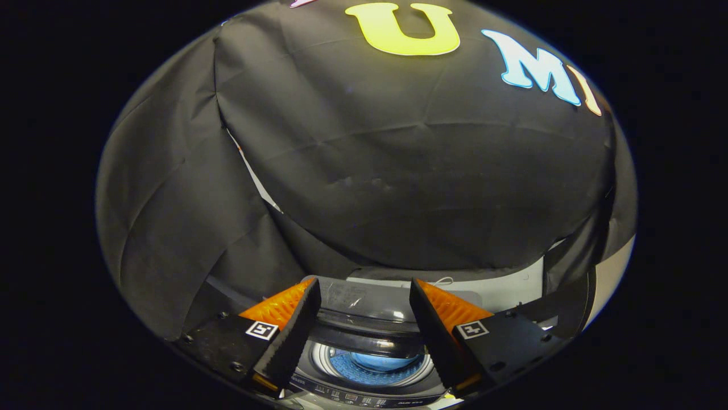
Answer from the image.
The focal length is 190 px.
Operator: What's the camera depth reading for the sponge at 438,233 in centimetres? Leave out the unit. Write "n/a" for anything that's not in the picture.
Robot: n/a
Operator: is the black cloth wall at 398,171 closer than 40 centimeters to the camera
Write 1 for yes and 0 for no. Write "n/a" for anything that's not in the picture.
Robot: 0
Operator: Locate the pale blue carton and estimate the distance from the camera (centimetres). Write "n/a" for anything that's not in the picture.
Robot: n/a
